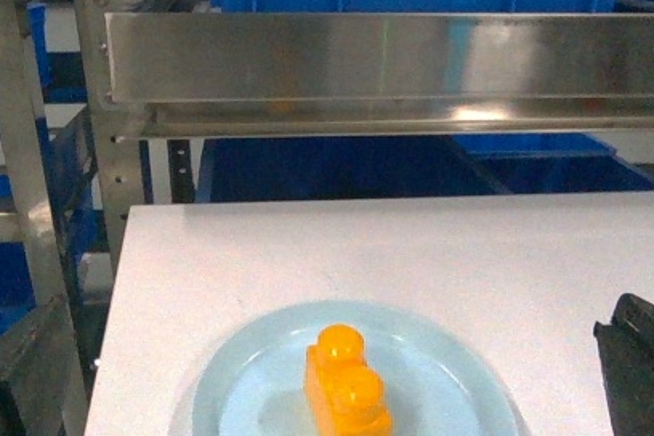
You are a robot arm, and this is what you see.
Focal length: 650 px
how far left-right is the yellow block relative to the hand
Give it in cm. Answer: right: 2.7
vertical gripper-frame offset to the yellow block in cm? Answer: down: 19.3
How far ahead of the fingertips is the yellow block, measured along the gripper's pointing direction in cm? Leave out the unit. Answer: 15.0
